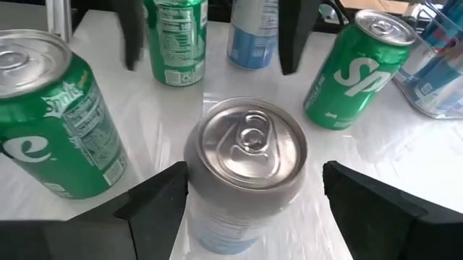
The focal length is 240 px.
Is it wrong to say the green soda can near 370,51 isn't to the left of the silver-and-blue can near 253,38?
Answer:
no
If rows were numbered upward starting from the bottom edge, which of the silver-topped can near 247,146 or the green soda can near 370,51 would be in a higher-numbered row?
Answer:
the green soda can
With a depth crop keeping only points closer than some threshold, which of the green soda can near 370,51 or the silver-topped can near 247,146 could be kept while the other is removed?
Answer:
the silver-topped can
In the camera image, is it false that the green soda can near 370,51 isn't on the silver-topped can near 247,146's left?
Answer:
no
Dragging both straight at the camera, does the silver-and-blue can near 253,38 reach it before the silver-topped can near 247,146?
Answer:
no
